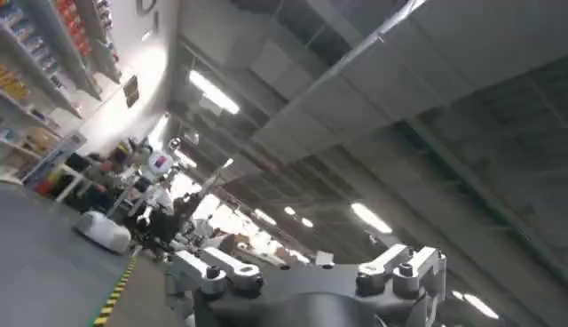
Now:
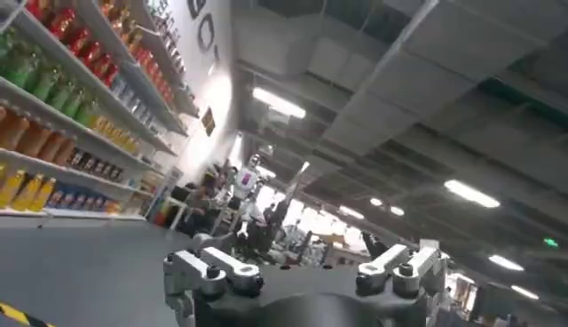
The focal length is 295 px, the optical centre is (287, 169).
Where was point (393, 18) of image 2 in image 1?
[338, 43]
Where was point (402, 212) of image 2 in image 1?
[311, 225]
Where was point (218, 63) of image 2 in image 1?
[156, 32]
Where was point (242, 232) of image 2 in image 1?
[144, 217]
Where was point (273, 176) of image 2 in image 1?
[194, 166]
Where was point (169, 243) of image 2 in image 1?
[53, 217]
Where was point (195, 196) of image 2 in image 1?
[98, 170]
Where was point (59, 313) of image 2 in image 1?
out of view
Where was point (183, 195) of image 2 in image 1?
[81, 164]
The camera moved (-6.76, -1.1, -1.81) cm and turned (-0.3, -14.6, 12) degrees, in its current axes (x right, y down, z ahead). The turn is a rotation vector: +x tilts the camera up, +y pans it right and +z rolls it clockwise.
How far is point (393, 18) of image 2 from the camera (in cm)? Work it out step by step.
Match in image 1: (338, 43)
Lens distortion: small
With the camera's turn undone = (338, 43) rotated by (0.3, 14.6, -12) degrees = (390, 16)
Parallax in x = 390 - 393 = -3 px, too small to triangulate
Estimated depth ≈ 379.8 cm
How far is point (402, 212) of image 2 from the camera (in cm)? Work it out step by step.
Match in image 1: (311, 225)
Lens distortion: small
With the camera's turn undone = (311, 225) rotated by (0.3, 14.6, -12) degrees = (401, 212)
Parallax in x = 401 - 402 = -1 px, too small to triangulate
Estimated depth ≈ 920.5 cm
